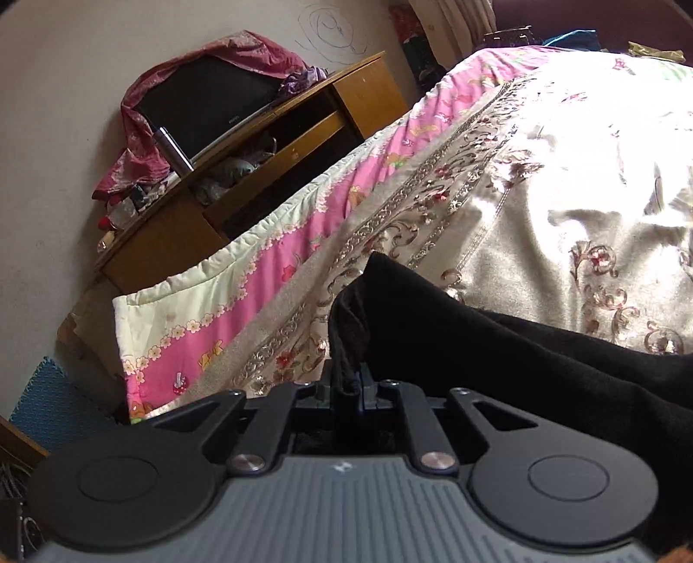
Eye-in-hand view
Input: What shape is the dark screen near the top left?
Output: The dark screen is roughly rectangular.
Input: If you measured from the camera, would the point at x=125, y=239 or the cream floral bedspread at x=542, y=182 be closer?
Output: cream floral bedspread at x=542, y=182
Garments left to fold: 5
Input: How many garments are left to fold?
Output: There are 5 garments left to fold.
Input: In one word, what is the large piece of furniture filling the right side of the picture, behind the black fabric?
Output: Bed
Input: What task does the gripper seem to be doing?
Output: Picking up dark cloth
